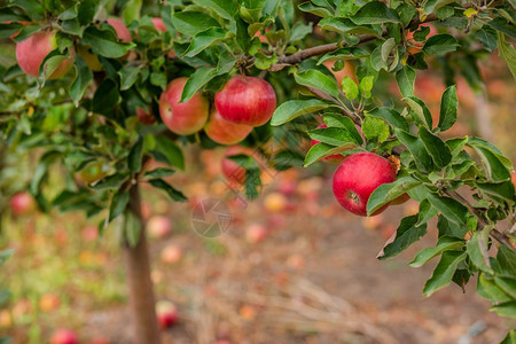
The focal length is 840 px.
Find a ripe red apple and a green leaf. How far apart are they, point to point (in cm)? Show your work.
Ripe red apple: pixel (247, 101), depth ~ 100.9 cm
Green leaf: pixel (297, 110), depth ~ 93.7 cm
Offset across the image ~ 5.9 cm
Depth offset = 100.9 - 93.7 = 7.2 cm
Total distance = sqrt(offset across the image**2 + depth offset**2) = sqrt(5.9**2 + 7.2**2) = 9.3 cm
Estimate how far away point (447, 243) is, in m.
0.852
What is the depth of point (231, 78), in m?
1.032
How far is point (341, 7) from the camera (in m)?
0.954
